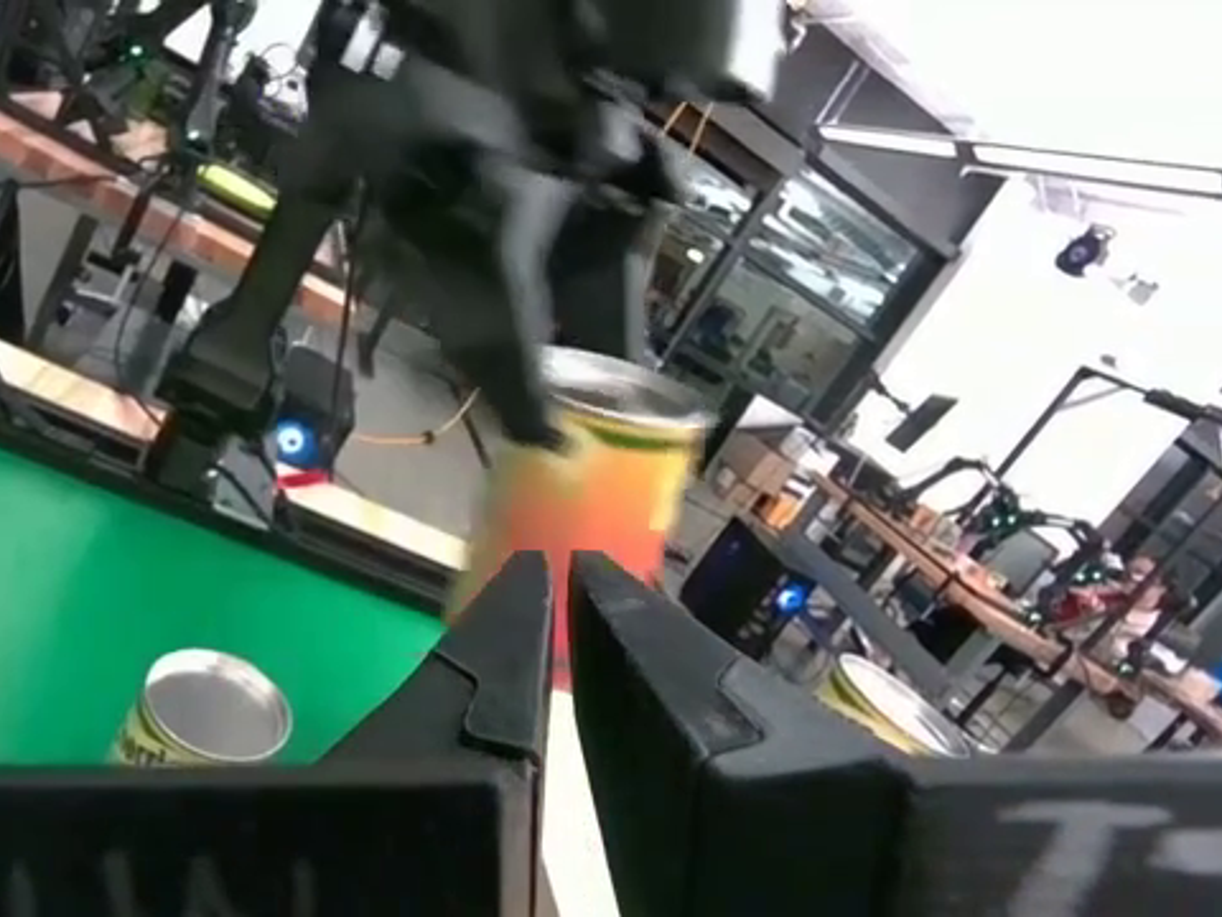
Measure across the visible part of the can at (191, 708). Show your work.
Actual size ≈ 7.4 cm
Edge pixels: (131, 708), (288, 708)
Size in the image = 288 − 131 = 157 px
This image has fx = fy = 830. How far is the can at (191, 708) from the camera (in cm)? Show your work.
Distance = focal length × actual size ÷ size in the image = 830 × 7.4 ÷ 157 = 39.1 cm
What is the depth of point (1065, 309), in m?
4.575
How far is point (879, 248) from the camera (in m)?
5.032
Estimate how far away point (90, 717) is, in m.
0.458
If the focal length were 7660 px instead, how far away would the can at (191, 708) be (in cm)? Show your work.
Distance = focal length × actual size ÷ size in the image = 7660 × 7.4 ÷ 157 = 361.0 cm
